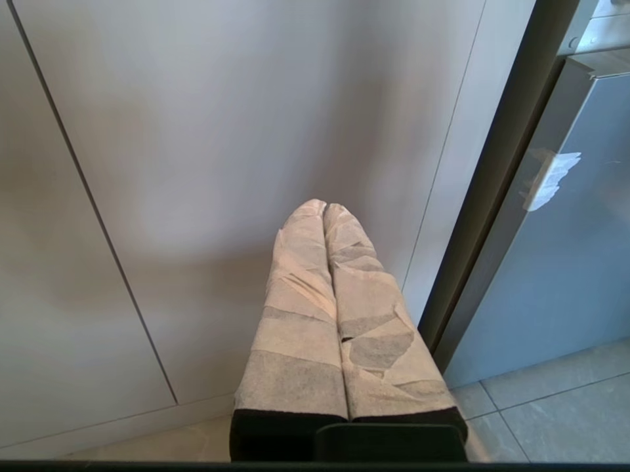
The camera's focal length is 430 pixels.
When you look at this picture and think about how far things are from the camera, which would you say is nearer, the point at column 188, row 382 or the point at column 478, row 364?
The point at column 188, row 382
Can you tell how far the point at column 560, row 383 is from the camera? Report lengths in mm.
1095 mm
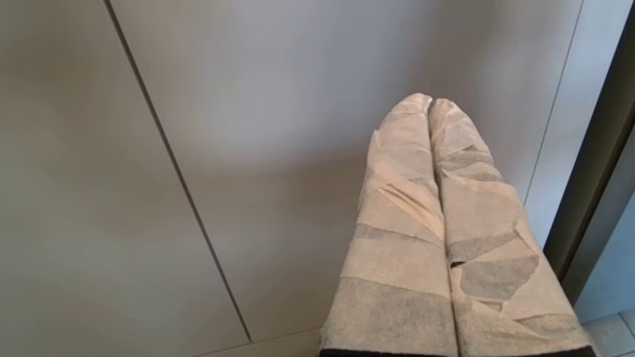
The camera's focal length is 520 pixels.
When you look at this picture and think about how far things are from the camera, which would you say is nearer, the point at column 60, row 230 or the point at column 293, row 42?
The point at column 293, row 42
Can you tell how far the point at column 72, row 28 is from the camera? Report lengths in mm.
440 mm
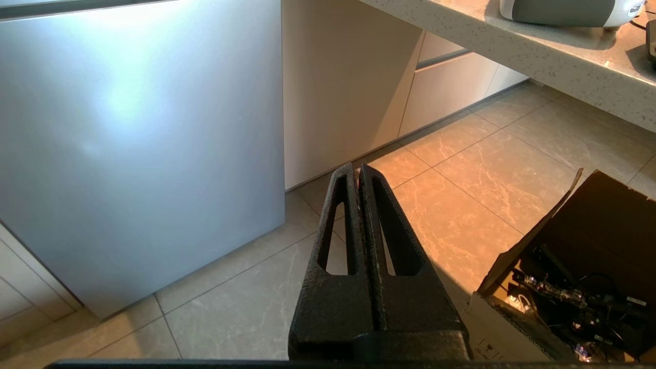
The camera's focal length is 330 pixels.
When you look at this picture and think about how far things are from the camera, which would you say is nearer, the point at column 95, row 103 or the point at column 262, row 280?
The point at column 95, row 103
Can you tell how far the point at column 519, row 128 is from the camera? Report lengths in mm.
1746 mm
